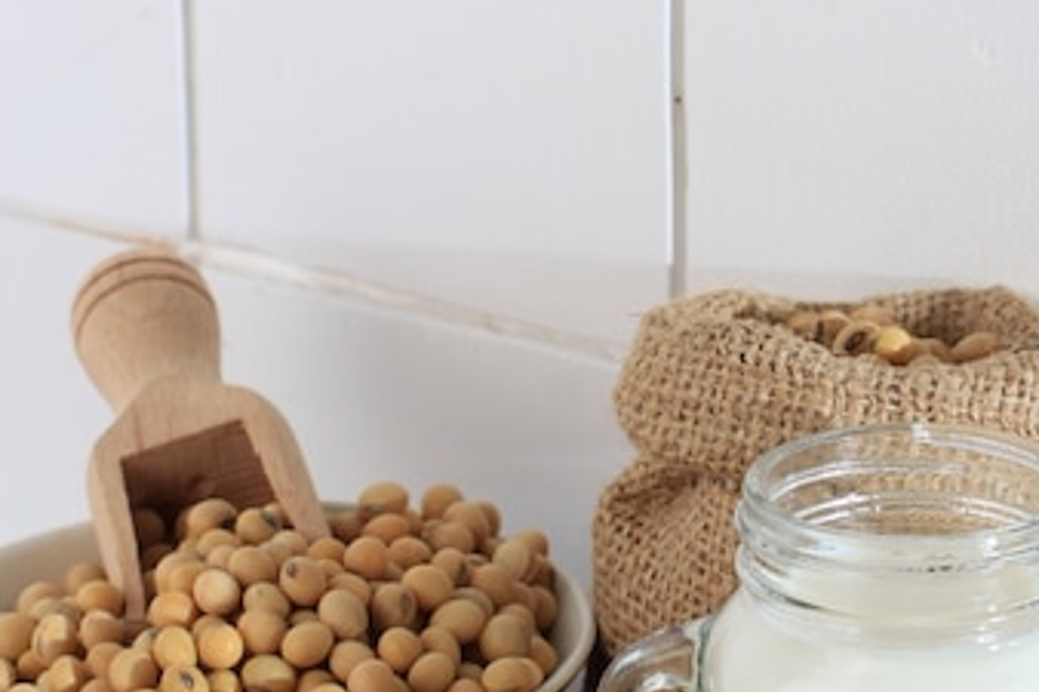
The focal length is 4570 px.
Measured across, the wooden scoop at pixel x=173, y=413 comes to 3.8 cm.
